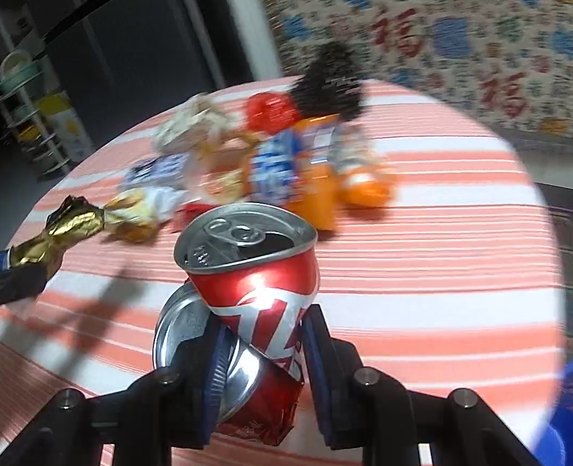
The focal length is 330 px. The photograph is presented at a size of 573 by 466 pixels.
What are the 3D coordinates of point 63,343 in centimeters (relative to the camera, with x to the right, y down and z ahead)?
(-19.7, 10.2, 23.5)

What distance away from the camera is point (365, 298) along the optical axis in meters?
0.215

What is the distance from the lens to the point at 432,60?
603 millimetres

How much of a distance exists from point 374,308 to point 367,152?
0.133 meters

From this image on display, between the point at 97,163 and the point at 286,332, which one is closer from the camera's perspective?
the point at 286,332

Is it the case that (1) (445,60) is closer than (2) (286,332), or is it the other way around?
(2) (286,332)

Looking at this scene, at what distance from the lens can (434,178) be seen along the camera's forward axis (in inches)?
11.06

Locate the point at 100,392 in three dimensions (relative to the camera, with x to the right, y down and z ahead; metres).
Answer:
(-0.136, 0.120, 0.197)

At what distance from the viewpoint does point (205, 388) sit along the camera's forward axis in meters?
0.073

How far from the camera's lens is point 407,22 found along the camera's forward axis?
0.561 meters

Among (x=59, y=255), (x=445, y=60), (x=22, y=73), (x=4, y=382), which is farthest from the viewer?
(x=22, y=73)

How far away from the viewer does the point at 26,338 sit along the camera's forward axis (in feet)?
0.808

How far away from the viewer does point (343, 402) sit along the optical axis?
71 mm

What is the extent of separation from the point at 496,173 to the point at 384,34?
1.656 ft

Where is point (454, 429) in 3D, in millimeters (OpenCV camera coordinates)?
(38, 43, 57)

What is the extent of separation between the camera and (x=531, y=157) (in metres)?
0.666

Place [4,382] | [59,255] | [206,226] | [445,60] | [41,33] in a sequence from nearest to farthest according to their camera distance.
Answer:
1. [206,226]
2. [59,255]
3. [4,382]
4. [445,60]
5. [41,33]

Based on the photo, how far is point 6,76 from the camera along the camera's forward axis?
1.302m

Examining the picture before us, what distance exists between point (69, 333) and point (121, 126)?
3.734ft

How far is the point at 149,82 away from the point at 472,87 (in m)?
0.922

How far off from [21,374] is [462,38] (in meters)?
0.878

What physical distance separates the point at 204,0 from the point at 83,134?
112.4cm

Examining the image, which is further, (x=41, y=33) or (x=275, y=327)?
(x=41, y=33)
